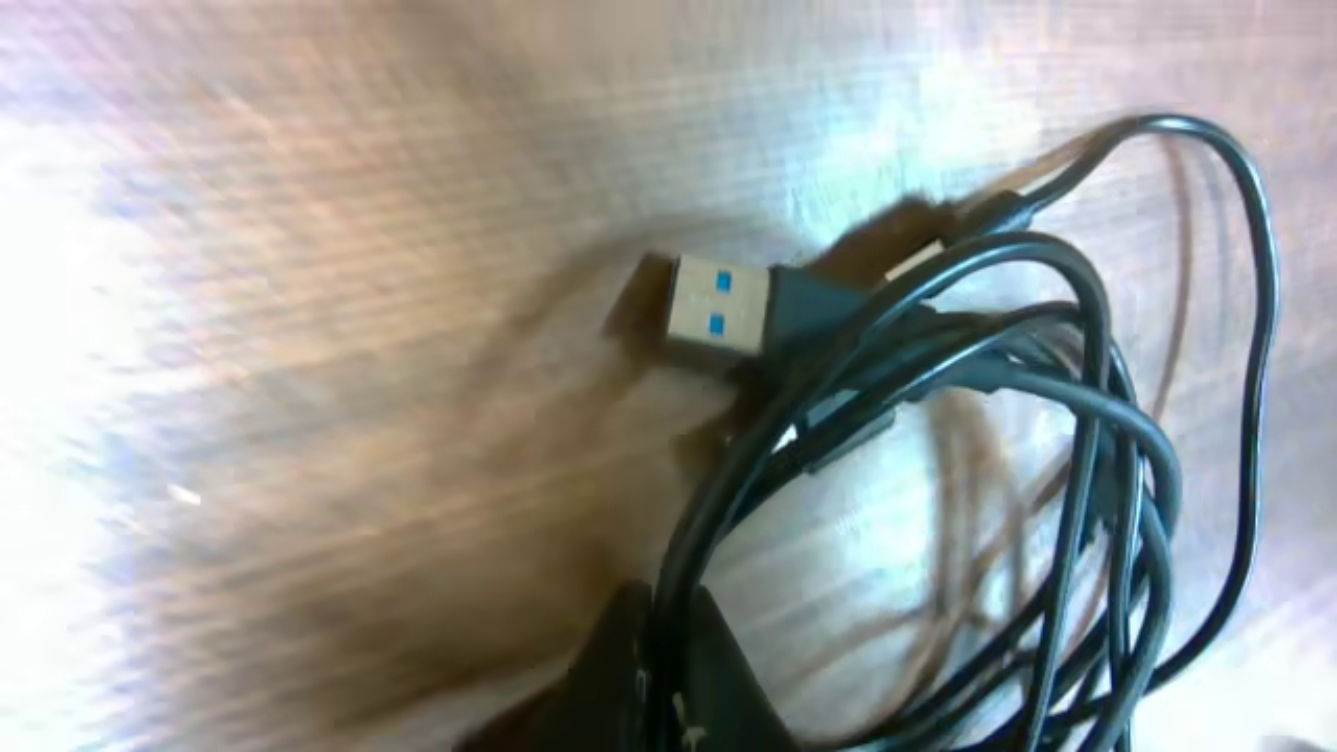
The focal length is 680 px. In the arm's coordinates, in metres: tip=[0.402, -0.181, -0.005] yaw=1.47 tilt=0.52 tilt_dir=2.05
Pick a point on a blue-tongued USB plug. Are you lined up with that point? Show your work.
Blue-tongued USB plug: pixel (721, 310)
Going straight down, the gripper lands at: (643, 595)
Offset right in the picture ~ 0.008 m
Offset up in the picture ~ 0.043 m
Picture right, in the arm's axes = (cos(yaw), sin(yaw)) = (cos(1.47), sin(1.47)) = (0.101, 0.995)
Picture up, in the arm's axes = (-sin(yaw), cos(yaw)) = (-0.995, 0.101)
Move = offset right * picture right + offset up * picture up = 0.008 * (0.101, 0.995) + 0.043 * (-0.995, 0.101) = (-0.042, 0.012) m
Target = tip + move = (0.402, -0.181) + (-0.042, 0.012) = (0.360, -0.169) m
Distance to move = sqrt((-0.042)**2 + 0.012**2) = 0.044 m
Lined up (within 0.02 m)? 0.044 >= 0.02, so no
